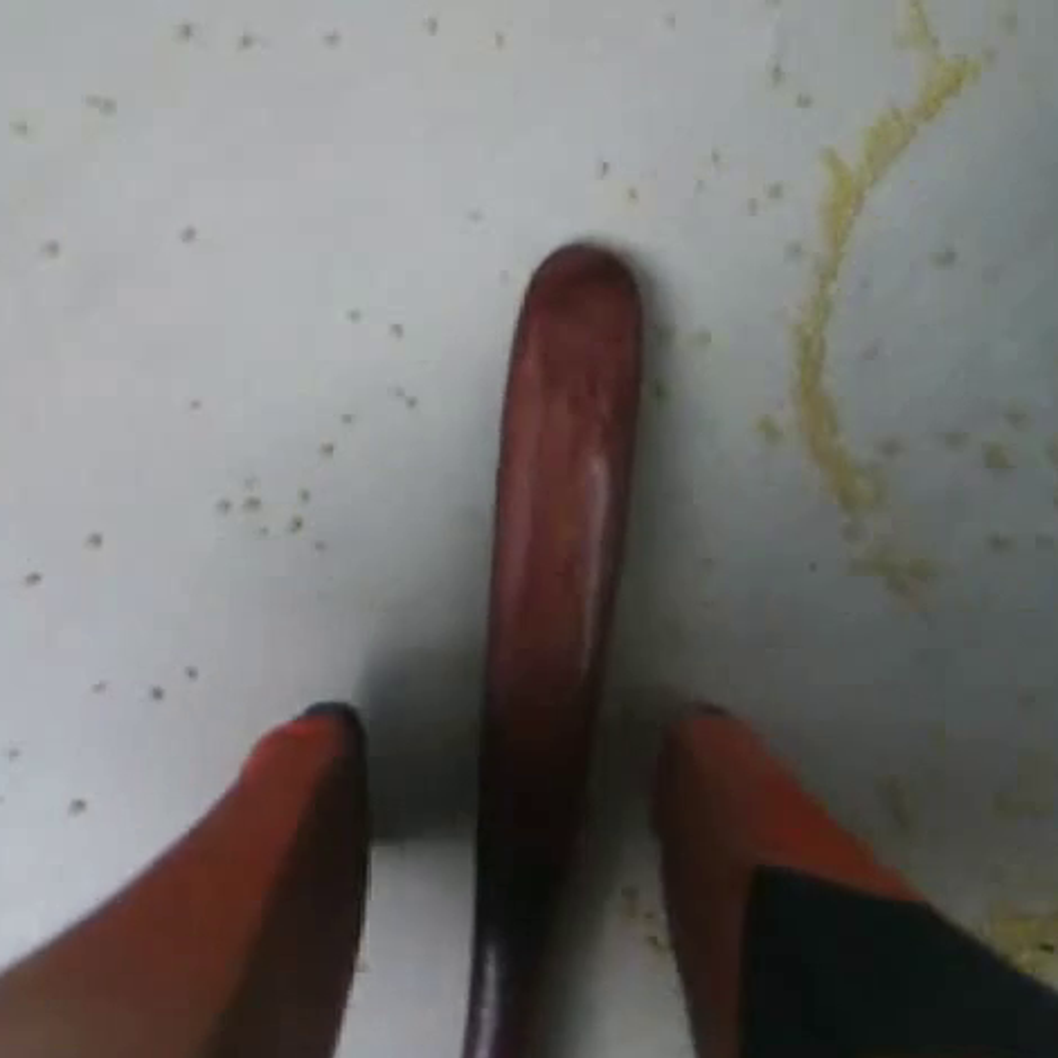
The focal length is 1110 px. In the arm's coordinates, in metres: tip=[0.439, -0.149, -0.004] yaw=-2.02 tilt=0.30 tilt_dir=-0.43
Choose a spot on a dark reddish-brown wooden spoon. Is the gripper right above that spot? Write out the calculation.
Dark reddish-brown wooden spoon: at (570, 406)
Spot straight below the gripper: (525, 786)
Offset right in the picture: about 0.005 m
Offset up in the picture: about 0.041 m
Picture right, in the arm's axes = (cos(yaw), sin(yaw)) = (cos(-2.02), sin(-2.02)) = (-0.434, -0.901)
Picture up, in the arm's axes = (-sin(yaw), cos(yaw)) = (0.901, -0.434)
Move = offset right * picture right + offset up * picture up = 0.005 * (-0.434, -0.901) + 0.041 * (0.901, -0.434) = (0.035, -0.022) m
Goal = tip + move = (0.439, -0.149) + (0.035, -0.022) = (0.474, -0.171) m
Distance to move = sqrt(0.035^2 + (-0.022)^2) = 0.041 m
Lined up (within 0.02 m)? 0.041 >= 0.02, so no
